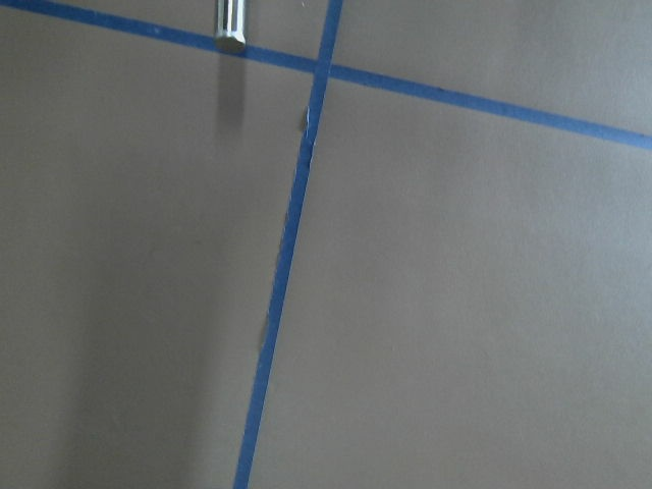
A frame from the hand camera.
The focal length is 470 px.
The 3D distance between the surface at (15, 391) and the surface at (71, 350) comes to 4.6 cm.
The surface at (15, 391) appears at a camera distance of 32.2 cm.
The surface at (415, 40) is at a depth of 34.3 cm.
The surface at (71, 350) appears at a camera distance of 32.5 cm.
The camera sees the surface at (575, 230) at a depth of 35.4 cm.
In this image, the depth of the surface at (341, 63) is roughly 33.9 cm.
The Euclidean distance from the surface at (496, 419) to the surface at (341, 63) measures 28.4 cm.
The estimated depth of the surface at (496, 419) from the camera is 34.9 cm.
